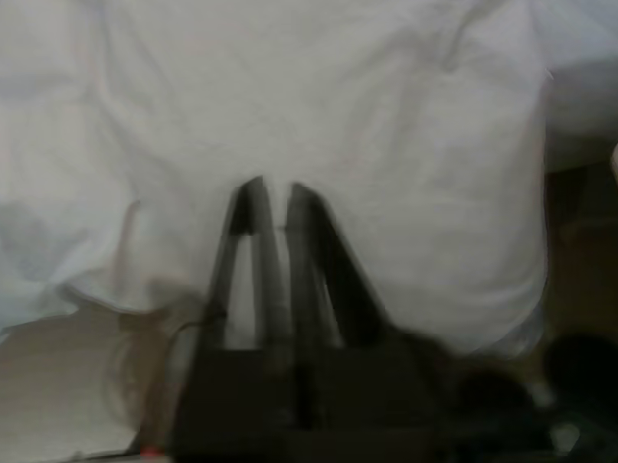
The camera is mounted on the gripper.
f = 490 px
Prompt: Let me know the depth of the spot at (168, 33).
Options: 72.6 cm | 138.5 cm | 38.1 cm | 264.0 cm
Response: 38.1 cm

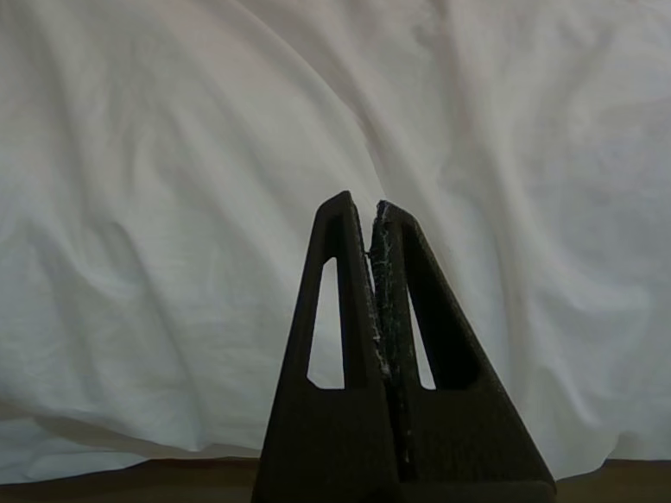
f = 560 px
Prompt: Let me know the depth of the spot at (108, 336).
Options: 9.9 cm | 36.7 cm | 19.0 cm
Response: 36.7 cm

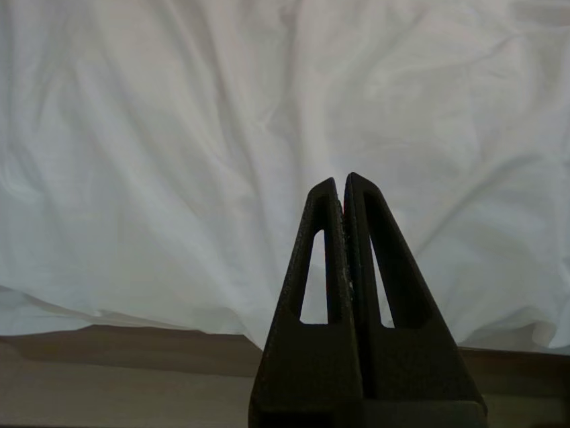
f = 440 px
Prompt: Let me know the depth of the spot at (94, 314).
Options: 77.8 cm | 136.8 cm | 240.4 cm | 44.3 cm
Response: 44.3 cm

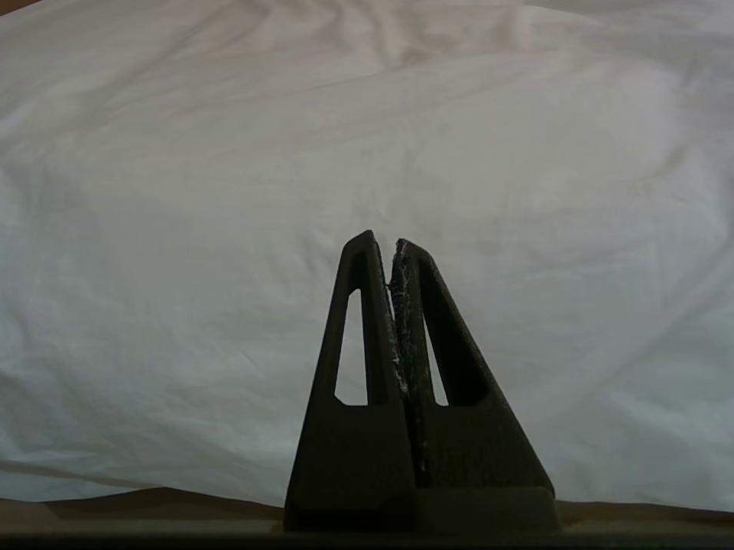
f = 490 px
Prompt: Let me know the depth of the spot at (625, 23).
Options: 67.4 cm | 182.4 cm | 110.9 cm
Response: 67.4 cm

